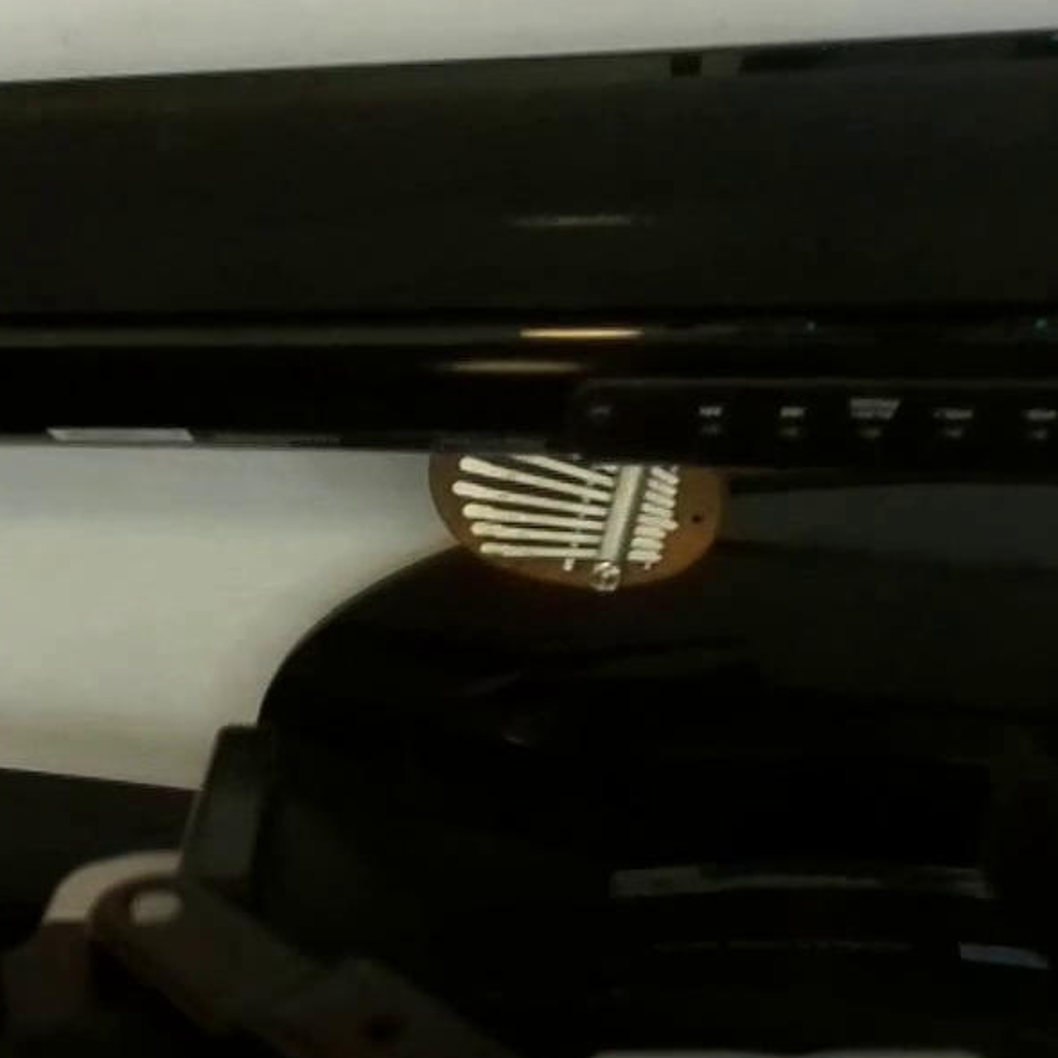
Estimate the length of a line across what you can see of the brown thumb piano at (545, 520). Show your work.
Real size ≈ 6.7 cm
Edges: (436, 510), (715, 536)
Size in the image = √((715 − 436)² + (536 − 510)²) = 280 px
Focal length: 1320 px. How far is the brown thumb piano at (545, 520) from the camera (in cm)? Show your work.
Depth = focal length × real size / size in the image = 1320 × 6.7 / 280 = 31.6 cm
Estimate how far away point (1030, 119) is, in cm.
21.7
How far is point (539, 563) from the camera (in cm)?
32.1
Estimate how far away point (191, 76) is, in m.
0.27
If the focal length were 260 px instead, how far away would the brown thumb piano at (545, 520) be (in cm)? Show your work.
Depth = focal length × real size / size in the image = 260 × 6.7 / 280 = 6.2 cm
